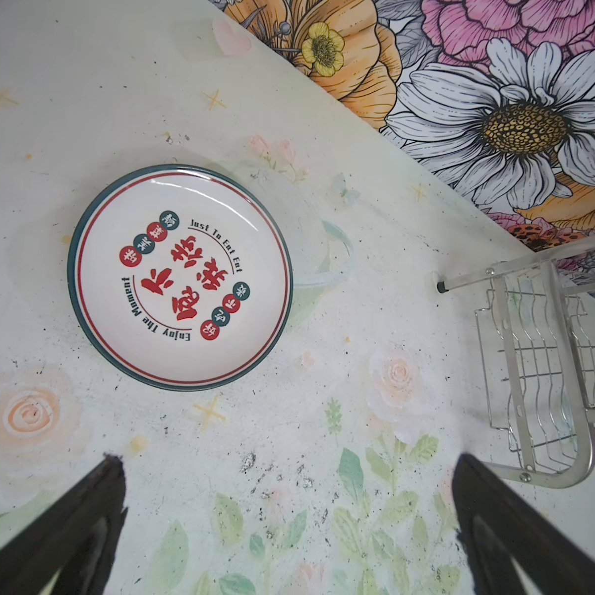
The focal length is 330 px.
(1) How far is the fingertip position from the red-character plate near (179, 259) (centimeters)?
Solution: 26.7 cm
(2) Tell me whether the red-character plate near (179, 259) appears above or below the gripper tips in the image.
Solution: above
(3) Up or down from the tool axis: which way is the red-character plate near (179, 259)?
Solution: down
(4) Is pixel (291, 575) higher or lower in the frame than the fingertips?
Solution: lower
